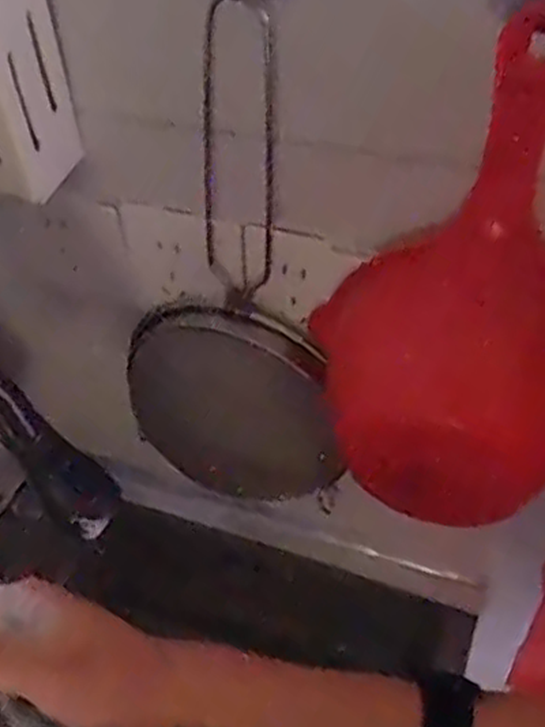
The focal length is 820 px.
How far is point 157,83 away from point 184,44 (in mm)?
33

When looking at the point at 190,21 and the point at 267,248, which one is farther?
the point at 267,248

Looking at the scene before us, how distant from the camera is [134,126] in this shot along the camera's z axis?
49.1cm

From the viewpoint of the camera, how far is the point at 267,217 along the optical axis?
0.51 m

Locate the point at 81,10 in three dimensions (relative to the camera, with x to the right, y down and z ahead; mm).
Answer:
(-104, -191, 450)

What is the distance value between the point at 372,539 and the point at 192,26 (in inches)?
13.32

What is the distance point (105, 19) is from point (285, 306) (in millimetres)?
201

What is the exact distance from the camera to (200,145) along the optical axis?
0.49 m

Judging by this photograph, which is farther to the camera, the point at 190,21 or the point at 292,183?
the point at 292,183

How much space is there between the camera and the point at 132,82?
1.550 ft

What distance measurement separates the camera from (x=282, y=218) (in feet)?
1.64

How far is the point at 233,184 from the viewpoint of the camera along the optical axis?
0.50 meters

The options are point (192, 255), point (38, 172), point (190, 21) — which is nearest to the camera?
point (190, 21)

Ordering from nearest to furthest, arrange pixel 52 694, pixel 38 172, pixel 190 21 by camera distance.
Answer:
pixel 52 694, pixel 190 21, pixel 38 172

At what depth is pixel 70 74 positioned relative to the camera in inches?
18.91

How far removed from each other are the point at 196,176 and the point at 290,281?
0.289 ft

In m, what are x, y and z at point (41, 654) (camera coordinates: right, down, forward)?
(-0.097, 0.122, 0.336)

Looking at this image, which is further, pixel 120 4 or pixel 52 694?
pixel 120 4

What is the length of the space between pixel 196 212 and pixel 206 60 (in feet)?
0.33

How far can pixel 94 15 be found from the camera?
1.477 feet

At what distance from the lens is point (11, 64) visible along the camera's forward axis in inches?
16.99

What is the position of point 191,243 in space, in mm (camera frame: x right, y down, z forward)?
(-53, -78, 535)

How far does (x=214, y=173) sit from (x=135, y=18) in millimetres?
96
